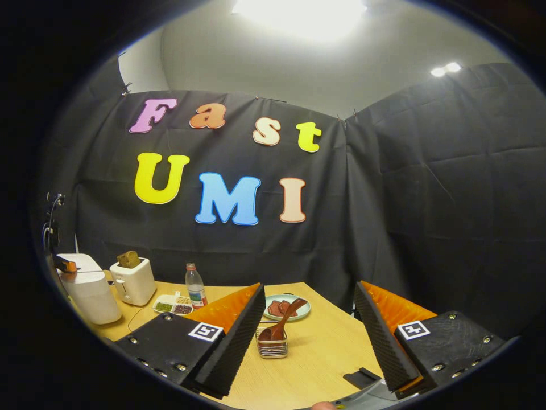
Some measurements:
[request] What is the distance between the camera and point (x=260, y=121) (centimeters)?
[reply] 109.9 cm.
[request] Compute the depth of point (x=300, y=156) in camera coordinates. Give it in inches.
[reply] 45.5 in.
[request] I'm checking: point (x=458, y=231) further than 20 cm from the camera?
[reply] Yep.
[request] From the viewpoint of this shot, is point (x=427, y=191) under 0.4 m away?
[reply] Nope.
